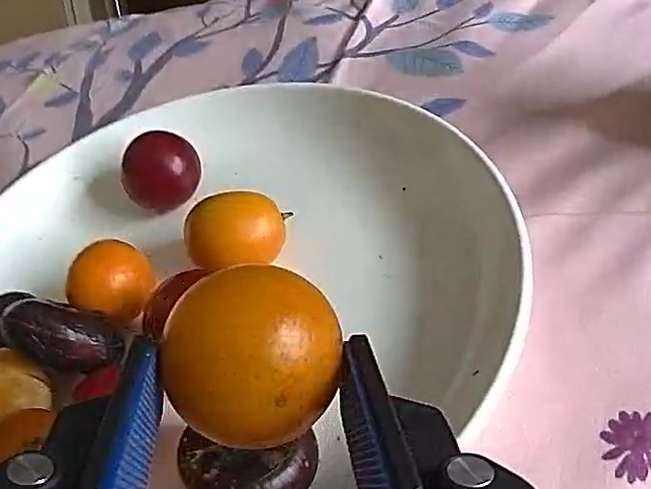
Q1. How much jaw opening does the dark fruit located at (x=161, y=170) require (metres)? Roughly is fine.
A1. 0.04 metres

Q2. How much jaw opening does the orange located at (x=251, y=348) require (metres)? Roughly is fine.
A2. 0.03 metres

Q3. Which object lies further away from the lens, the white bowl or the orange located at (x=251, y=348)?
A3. The white bowl

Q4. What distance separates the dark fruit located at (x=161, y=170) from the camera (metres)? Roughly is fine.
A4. 0.29 metres

